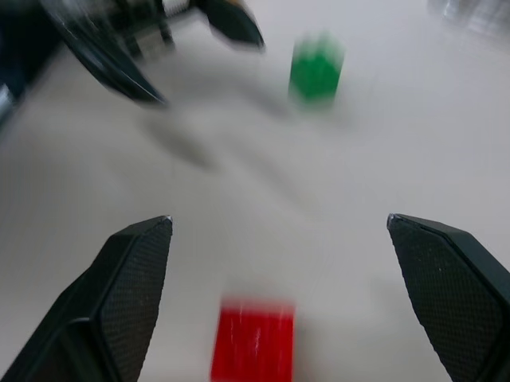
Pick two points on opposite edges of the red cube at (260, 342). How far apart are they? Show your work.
True span ≈ 3.2 cm
Edges: (215, 342), (293, 342)
Apparent span = 293 − 215 = 78 px
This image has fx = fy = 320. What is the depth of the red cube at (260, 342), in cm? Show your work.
Depth = focal length × true span ÷ apparent span = 320 × 3.2 ÷ 78 = 13.1 cm
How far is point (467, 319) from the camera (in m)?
0.067
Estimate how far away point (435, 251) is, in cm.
7.7
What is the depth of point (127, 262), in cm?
6.9
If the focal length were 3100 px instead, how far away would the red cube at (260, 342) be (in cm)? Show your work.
Depth = focal length × true span ÷ apparent span = 3100 × 3.2 ÷ 78 = 127.2 cm
